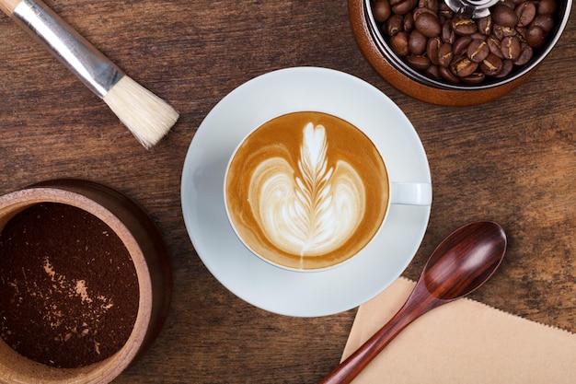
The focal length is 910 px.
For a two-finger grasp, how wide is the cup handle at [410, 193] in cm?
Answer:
about 1.3 cm
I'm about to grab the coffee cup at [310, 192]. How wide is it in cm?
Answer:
about 9.2 cm
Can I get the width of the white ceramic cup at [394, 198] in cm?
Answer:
about 9.0 cm
